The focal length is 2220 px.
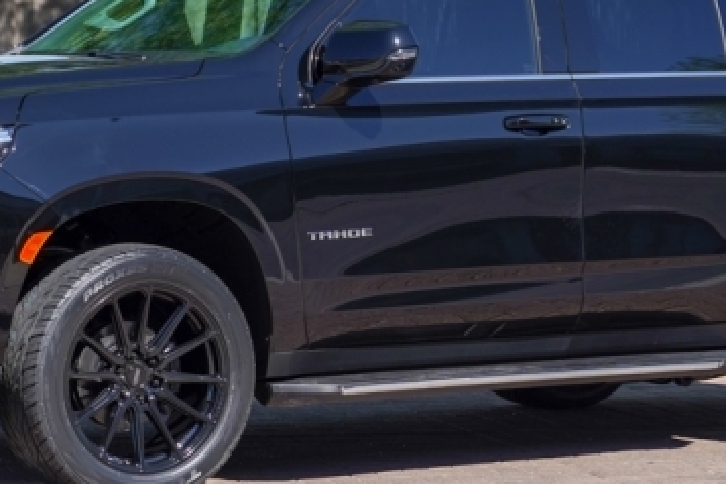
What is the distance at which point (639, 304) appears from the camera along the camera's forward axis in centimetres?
849

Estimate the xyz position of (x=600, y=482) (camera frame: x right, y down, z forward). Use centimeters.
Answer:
(88, 89, 822)

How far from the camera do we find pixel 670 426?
9783mm

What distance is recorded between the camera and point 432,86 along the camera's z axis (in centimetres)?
805

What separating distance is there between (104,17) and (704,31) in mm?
2383

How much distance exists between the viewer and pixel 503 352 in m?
8.29

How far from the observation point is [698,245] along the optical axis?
8586 mm

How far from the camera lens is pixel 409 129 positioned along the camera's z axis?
7.95m

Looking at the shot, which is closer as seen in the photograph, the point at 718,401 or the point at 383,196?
the point at 383,196

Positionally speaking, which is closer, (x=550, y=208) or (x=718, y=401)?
(x=550, y=208)

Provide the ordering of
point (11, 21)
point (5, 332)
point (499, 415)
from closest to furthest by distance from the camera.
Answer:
point (5, 332)
point (499, 415)
point (11, 21)

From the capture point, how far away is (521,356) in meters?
8.32

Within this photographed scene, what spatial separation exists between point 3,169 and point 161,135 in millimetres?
570

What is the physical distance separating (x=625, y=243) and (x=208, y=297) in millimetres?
1740

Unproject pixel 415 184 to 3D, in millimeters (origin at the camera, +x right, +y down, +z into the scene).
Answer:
(189, -207, 7936)

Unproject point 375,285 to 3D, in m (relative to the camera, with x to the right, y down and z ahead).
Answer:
(0.04, 0.16, 7.92)

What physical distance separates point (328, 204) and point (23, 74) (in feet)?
3.79

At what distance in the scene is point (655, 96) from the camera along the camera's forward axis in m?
8.49

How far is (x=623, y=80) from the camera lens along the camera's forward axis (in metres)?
8.45

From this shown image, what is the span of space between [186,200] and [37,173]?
545 millimetres

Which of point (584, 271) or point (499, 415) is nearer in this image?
point (584, 271)

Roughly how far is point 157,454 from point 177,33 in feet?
5.22

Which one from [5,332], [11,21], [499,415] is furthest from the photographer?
[11,21]
